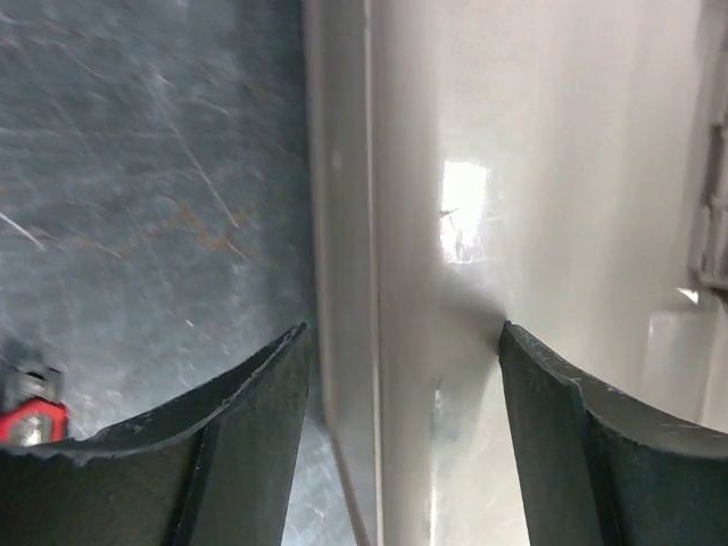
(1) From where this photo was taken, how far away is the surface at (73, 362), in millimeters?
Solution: Its depth is about 233 mm.
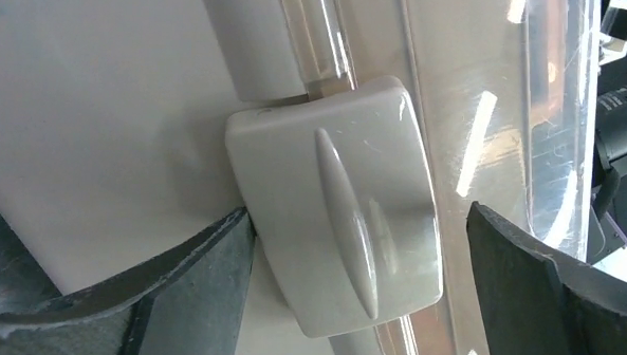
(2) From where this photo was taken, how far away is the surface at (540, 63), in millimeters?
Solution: Its depth is about 138 mm.
